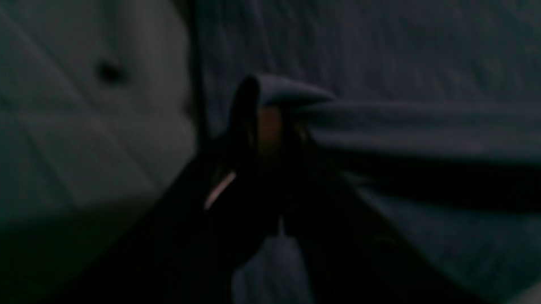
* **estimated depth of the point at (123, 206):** 159 millimeters
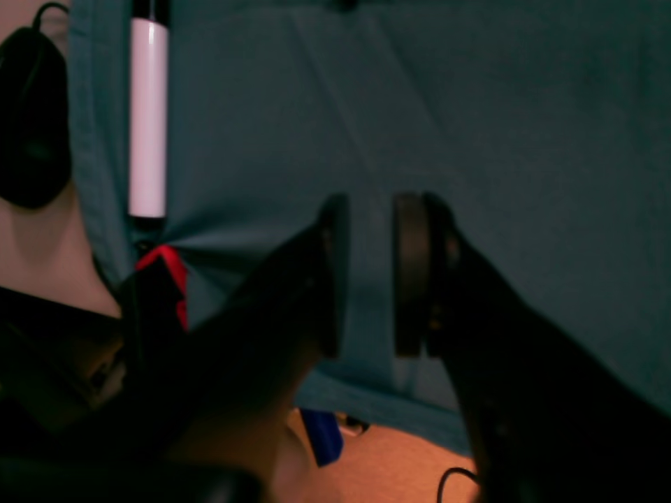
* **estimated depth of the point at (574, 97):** 128 millimeters
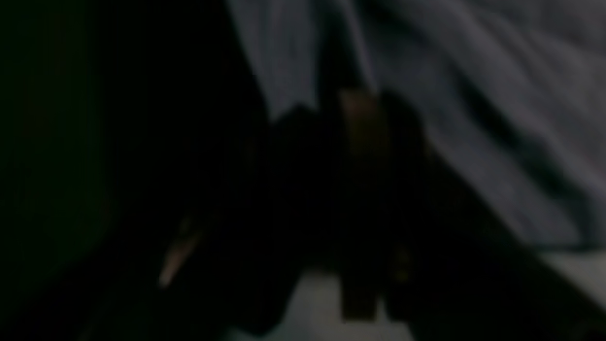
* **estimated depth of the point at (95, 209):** 98 millimeters
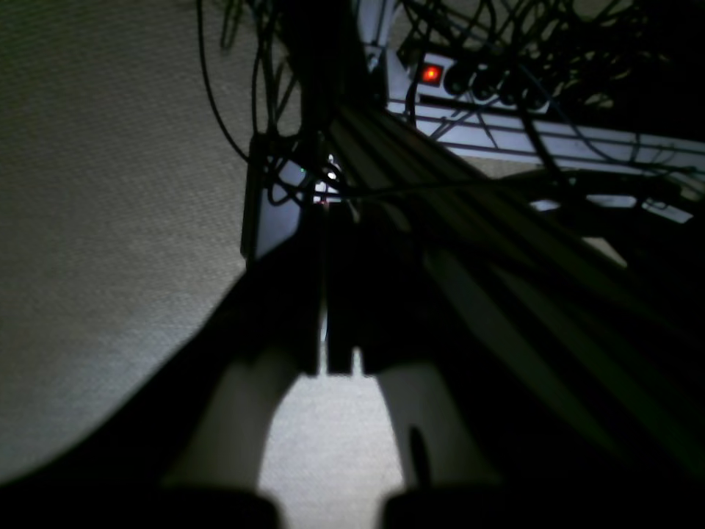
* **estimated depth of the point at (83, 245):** 614 millimeters
